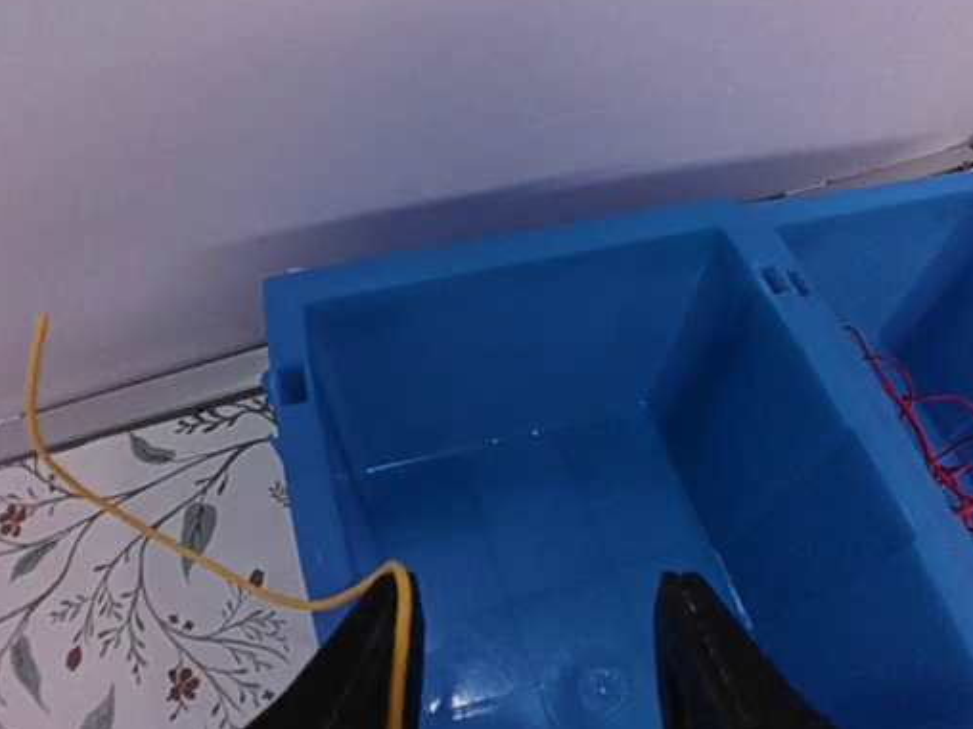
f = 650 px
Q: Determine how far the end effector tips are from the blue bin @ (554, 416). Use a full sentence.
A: The blue bin @ (554, 416) is located 16.8 centimeters from the end effector's fingertips.
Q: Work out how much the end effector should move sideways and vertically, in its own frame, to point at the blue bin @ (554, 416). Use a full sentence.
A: The in-plane displacement from the gripper axis to the blue bin @ (554, 416) amounts to 0.6 centimeters to the right and 7.8 centimeters down.
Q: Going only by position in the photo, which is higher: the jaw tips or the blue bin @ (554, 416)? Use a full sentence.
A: The blue bin @ (554, 416) is higher in the photo.
